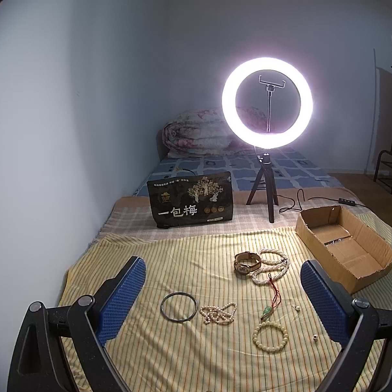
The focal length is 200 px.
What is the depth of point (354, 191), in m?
1.528
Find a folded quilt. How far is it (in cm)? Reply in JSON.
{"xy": [201, 133], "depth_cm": 123.6}
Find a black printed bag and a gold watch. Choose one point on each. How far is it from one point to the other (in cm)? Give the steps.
Black printed bag: pixel (191, 202), depth ≈ 56.3 cm
Gold watch: pixel (246, 262), depth ≈ 44.4 cm
Difference across the image ≈ 19.8 cm
Depth difference = 56.3 − 44.4 = 11.9 cm
Distance = √(difference across the image² + depth difference²) = √(19.8² + 11.9²) = 23.1 cm
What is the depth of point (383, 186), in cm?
162.0
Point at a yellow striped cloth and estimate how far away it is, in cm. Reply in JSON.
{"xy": [187, 252], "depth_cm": 47.7}
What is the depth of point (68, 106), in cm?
36.8
